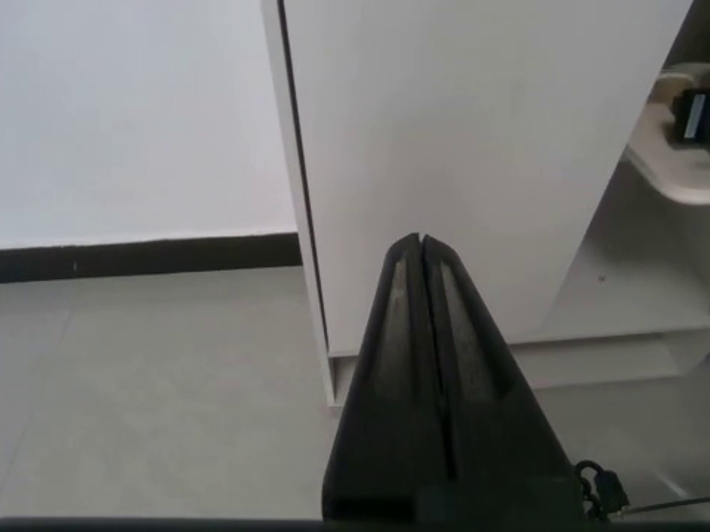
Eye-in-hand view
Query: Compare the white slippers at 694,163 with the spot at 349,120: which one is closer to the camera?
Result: The spot at 349,120 is closer to the camera.
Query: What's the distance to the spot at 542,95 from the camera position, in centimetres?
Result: The depth is 29.6cm.
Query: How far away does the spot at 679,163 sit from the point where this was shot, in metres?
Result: It's 0.354m away.
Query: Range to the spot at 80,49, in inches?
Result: Looks like 20.1in.
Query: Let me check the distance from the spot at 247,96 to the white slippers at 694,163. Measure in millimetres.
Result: I get 446mm.
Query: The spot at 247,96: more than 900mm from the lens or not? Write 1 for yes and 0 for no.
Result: 0
